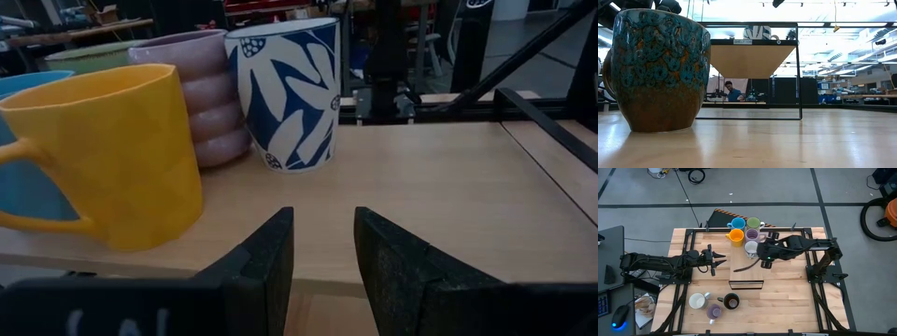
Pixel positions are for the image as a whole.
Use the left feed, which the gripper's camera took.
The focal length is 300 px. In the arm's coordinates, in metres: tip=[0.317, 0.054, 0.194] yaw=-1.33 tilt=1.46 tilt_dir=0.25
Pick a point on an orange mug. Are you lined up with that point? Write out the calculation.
Orange mug: at (113, 153)
Going straight down, the gripper lands at: (336, 315)
Error right in the picture ~ -0.105 m
Error up in the picture ~ 0.052 m
Picture right, in the arm's axes = (cos(yaw), sin(yaw)) = (cos(-1.33), sin(-1.33)) = (0.238, -0.971)
Picture up, in the arm's axes = (-sin(yaw), cos(yaw)) = (0.971, 0.238)
Move = error right * picture right + error up * picture up = -0.105 * (0.238, -0.971) + 0.052 * (0.971, 0.238) = (0.026, 0.114) m
Target = tip + move = (0.317, 0.054) + (0.026, 0.114) = (0.343, 0.168) m
Length of the move = sqrt(0.026**2 + 0.114**2) = 0.117 m
Lined up (within 0.02 m)? 0.117 >= 0.02, so no
